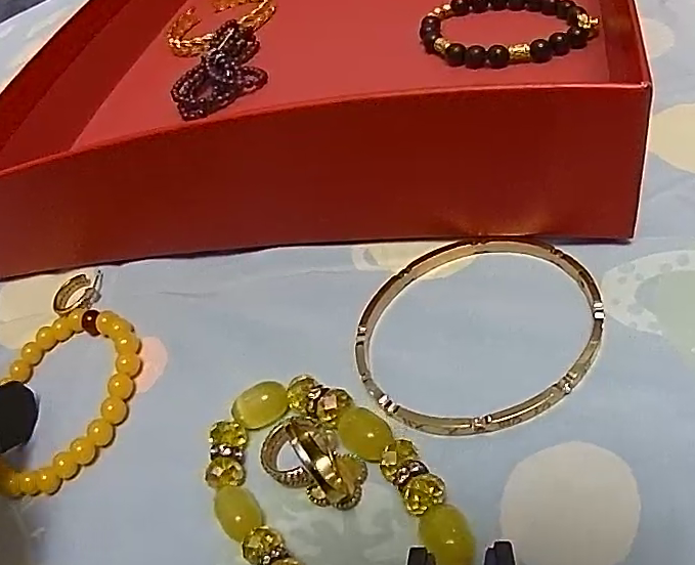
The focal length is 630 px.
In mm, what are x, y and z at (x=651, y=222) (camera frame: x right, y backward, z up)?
(81, -159, 19)

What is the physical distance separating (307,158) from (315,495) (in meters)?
0.08

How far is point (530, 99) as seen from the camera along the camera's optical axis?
0.13m

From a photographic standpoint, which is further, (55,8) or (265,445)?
(55,8)

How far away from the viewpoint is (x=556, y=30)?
22.9 centimetres

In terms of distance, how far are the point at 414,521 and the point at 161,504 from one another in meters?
0.07

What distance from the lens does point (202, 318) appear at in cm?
18.4

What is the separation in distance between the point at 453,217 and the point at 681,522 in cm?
9.4

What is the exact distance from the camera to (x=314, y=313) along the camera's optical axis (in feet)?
0.56

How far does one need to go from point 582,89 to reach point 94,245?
15.8 centimetres

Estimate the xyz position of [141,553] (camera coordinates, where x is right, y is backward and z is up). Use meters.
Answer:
(-0.054, -0.143, -0.064)

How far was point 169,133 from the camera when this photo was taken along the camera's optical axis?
0.16m

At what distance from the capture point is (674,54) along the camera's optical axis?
205 millimetres

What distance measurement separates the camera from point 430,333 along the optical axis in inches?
6.15

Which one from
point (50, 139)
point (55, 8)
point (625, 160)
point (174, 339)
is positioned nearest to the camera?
point (625, 160)

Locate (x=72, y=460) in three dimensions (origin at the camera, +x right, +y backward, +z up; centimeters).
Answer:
(-8.0, -16.5, -4.6)

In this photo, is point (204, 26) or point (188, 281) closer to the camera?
point (188, 281)

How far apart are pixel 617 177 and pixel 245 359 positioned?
4.15 inches

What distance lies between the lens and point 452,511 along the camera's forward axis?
0.12 metres

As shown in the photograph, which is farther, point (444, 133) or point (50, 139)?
point (50, 139)

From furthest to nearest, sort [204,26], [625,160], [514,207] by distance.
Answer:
[204,26]
[514,207]
[625,160]

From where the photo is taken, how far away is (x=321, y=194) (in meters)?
0.17

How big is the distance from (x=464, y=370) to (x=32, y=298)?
16.7cm
